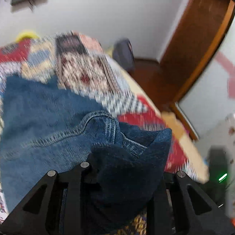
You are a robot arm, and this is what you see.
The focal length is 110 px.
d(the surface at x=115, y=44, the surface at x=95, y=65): 106.8cm
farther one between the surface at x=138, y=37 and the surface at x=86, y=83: the surface at x=138, y=37
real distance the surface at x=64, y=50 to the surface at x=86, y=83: 19.0cm
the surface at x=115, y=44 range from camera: 118.5cm
